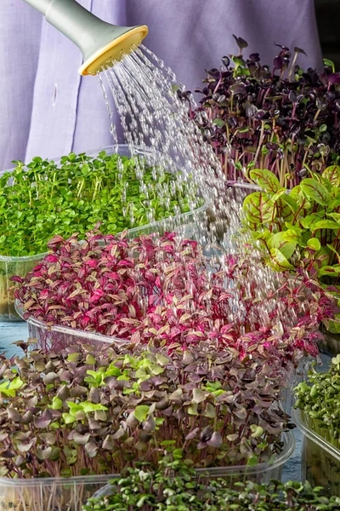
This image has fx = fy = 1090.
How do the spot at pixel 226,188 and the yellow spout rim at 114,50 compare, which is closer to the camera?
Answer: yellow spout rim at 114,50
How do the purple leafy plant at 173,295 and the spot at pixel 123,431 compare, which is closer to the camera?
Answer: spot at pixel 123,431
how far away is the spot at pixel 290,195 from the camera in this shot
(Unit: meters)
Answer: 0.720
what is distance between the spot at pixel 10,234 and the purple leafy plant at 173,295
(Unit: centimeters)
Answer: 17.7
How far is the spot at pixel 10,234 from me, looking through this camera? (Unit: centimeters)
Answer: 77.3
